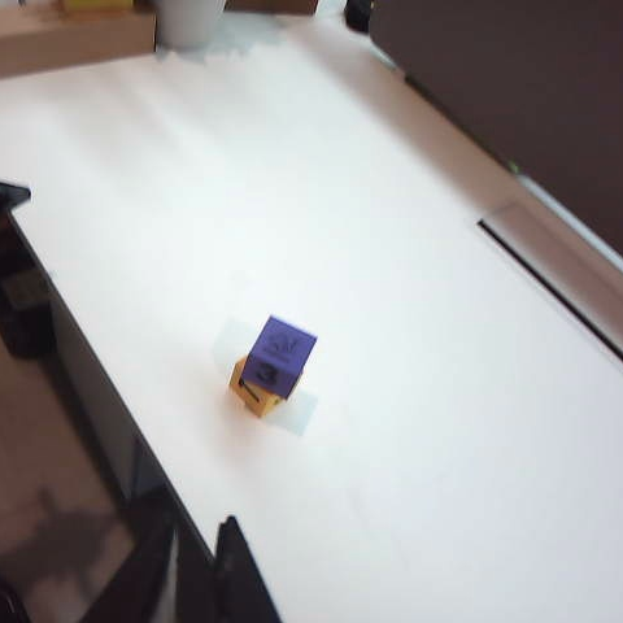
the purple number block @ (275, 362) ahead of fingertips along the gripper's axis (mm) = 366
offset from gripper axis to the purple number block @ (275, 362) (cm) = right by 2, down by 24
